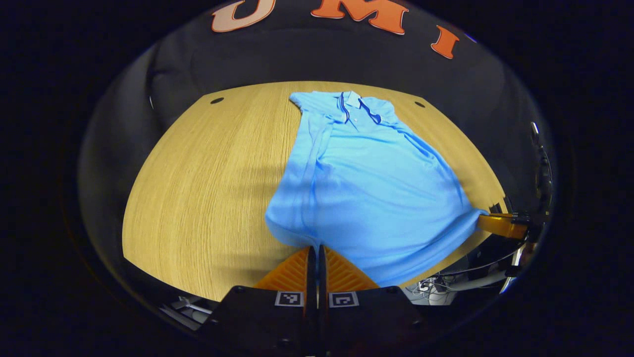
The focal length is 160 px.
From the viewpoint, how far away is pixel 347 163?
0.268 metres

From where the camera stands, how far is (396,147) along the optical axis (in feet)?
1.017

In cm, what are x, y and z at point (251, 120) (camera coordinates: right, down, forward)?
(-16.6, -17.9, 35.8)

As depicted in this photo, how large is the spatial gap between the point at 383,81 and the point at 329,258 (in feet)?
2.694

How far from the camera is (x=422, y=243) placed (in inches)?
7.18

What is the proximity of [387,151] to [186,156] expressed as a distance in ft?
1.485

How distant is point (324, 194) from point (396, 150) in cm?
20.4

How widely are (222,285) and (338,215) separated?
204 millimetres

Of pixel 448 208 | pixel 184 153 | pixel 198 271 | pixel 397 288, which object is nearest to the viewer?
pixel 397 288

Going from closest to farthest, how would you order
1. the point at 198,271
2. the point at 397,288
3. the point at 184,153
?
the point at 397,288, the point at 198,271, the point at 184,153

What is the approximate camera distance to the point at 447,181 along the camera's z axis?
0.845 feet

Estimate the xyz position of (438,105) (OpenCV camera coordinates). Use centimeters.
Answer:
(74.2, -52.5, 63.5)

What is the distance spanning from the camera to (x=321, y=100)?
0.406 meters

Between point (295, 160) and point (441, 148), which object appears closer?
point (295, 160)

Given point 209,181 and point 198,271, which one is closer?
point 198,271

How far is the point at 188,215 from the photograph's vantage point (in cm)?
19.8

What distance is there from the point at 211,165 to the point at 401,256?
14.67 inches

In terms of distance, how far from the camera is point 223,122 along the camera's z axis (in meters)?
0.356

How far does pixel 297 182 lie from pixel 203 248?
0.189 m

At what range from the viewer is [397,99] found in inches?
20.78

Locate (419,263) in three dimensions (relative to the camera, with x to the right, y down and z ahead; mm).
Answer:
(149, 134, 163)

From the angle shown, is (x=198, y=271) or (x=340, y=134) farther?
(x=340, y=134)

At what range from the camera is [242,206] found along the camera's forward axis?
219mm
